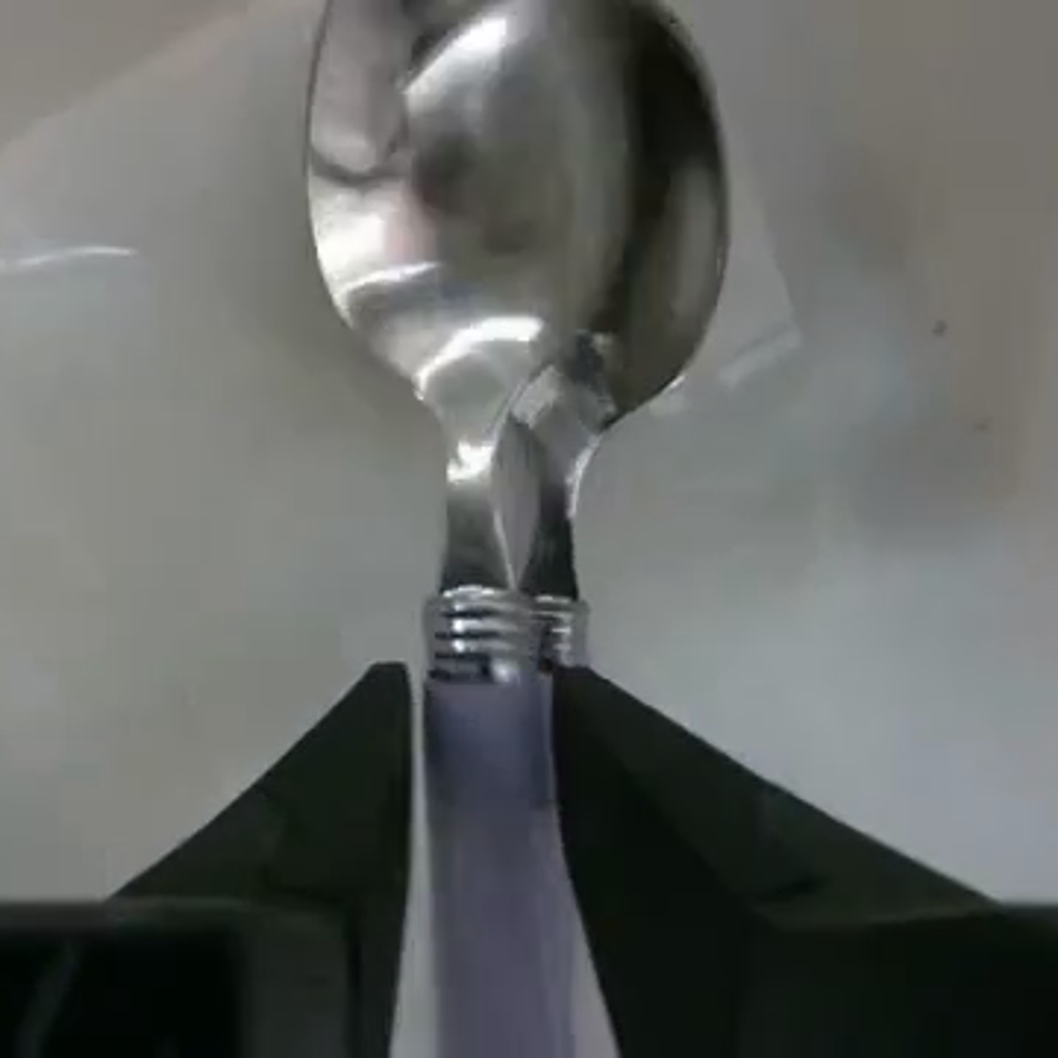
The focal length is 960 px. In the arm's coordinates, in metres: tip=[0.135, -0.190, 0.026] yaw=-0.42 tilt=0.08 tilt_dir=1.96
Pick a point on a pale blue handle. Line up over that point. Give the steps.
Pale blue handle: at (501, 880)
Going straight down, the gripper lands at: (484, 703)
Error right in the picture ≈ 0.001 m
Error up in the picture ≈ -0.010 m
Picture right, in the arm's axes = (cos(yaw), sin(yaw)) = (cos(-0.42), sin(-0.42)) = (0.913, -0.408)
Picture up, in the arm's axes = (-sin(yaw), cos(yaw)) = (0.408, 0.913)
Move = error right * picture right + error up * picture up = 0.001 * (0.913, -0.408) + (-0.010) * (0.408, 0.913) = (-0.003, -0.010) m
Target = tip + move = (0.135, -0.190) + (-0.003, -0.010) = (0.132, -0.200) m
Distance to move = sqrt((-0.003)^2 + (-0.010)^2) = 0.010 m
Lined up to begin with (within 0.02 m)? 0.010 < 0.02, so yes
